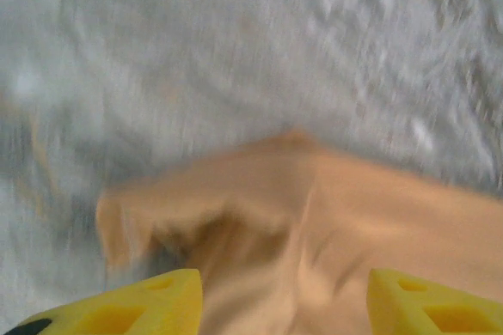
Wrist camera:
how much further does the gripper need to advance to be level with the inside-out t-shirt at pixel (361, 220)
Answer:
11.8 cm
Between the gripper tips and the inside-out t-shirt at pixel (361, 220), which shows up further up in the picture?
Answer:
The inside-out t-shirt at pixel (361, 220)
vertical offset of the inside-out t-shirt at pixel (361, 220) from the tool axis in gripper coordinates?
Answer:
6.1 cm down
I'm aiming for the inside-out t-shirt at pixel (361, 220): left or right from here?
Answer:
Right
